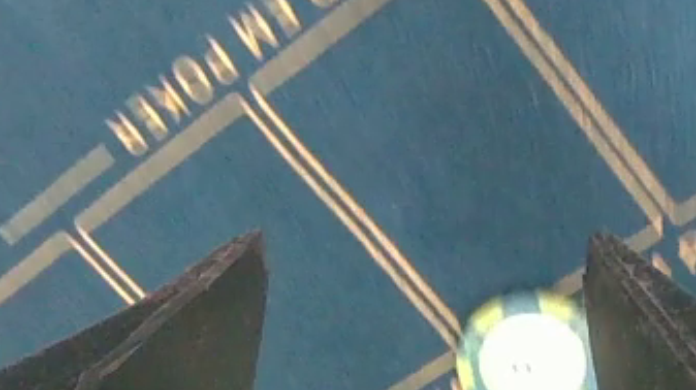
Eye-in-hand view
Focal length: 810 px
For alignment with the green chip, is a left correction of the hand required?
Answer:
no
what is distance of the green chip to the camera
Measure in centimeters. No need to be exact.
Answer:
21 centimetres
